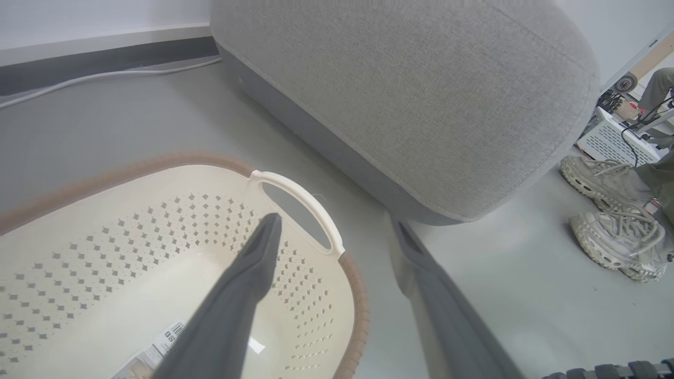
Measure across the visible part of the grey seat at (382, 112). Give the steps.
Real size ≈ 43.9 cm
Endpoints: (269, 112), (590, 112)
Size in the image = 590 - 269 = 321 px
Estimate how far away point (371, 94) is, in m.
0.32
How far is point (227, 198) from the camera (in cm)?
25.3
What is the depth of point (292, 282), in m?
0.26
